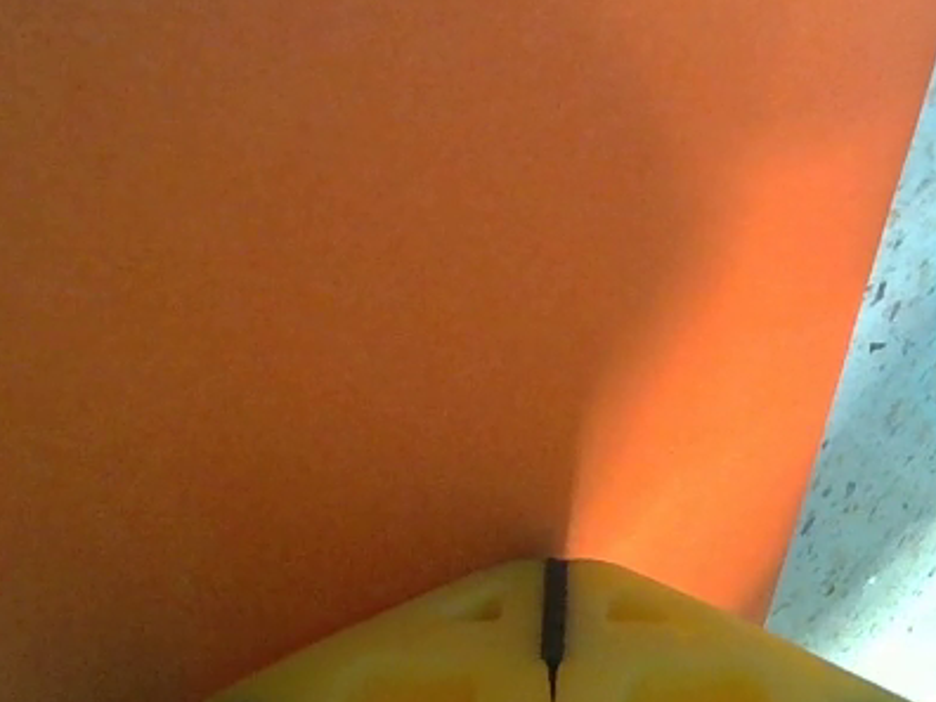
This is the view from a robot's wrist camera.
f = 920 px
the sheet at (377, 180) alignment move from the gripper axis ... Left by 1.1 centimeters / up by 5.2 centimeters.
